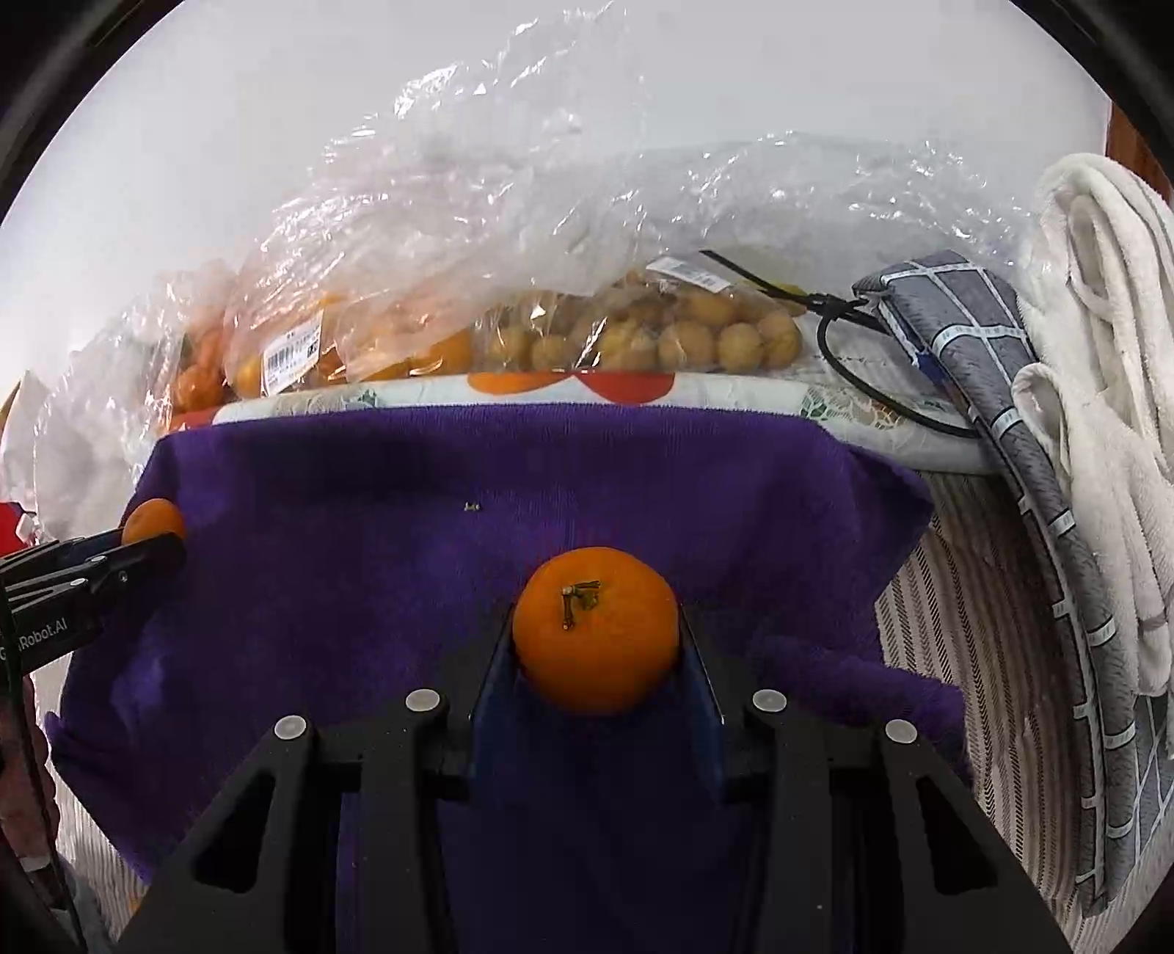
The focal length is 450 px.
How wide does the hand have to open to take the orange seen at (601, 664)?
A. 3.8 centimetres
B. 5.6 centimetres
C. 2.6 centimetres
A
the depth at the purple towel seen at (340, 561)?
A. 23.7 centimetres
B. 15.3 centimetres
B
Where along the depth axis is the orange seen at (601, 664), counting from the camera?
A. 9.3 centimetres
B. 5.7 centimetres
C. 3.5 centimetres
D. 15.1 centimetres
A
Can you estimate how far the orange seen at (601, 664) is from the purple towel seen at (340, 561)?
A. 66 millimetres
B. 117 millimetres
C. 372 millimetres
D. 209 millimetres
B
